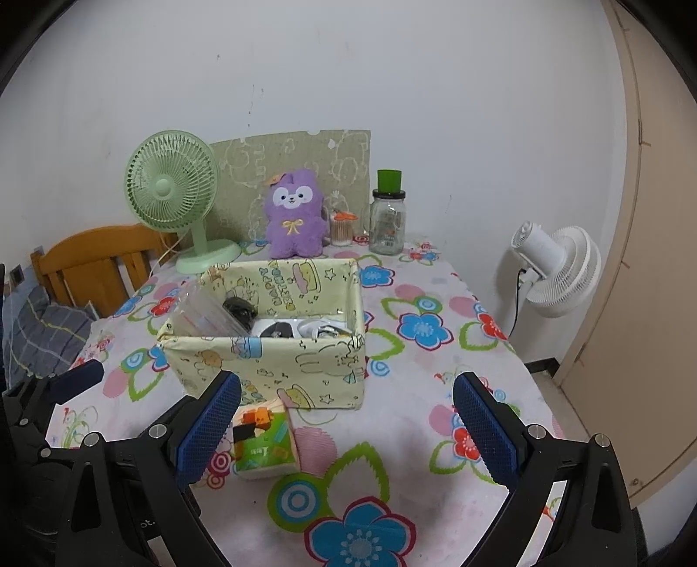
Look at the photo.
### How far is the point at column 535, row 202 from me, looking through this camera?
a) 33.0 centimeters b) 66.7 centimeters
b

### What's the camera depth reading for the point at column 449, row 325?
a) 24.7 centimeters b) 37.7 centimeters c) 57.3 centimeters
b

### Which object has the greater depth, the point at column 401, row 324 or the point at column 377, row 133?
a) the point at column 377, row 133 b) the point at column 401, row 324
a

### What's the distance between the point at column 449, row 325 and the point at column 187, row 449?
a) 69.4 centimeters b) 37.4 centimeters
b

